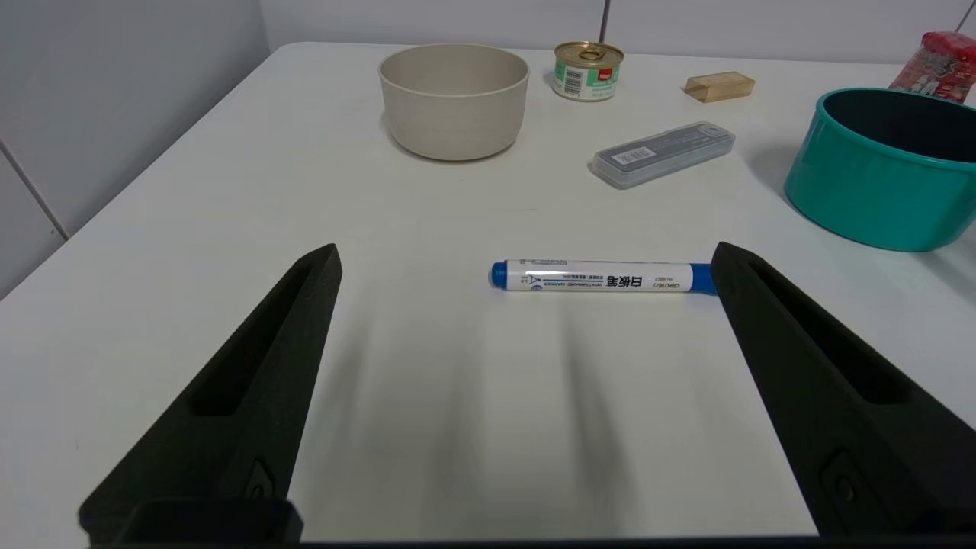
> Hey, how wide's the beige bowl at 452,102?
10.1 cm
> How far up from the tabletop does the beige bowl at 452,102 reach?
5.6 cm
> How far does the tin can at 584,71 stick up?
3.7 cm
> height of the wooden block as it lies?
1.7 cm
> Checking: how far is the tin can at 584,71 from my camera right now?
44.7 cm
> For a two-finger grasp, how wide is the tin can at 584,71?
5.8 cm
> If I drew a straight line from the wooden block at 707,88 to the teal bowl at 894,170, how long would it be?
23.1 cm
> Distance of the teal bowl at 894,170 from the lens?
27.4 cm
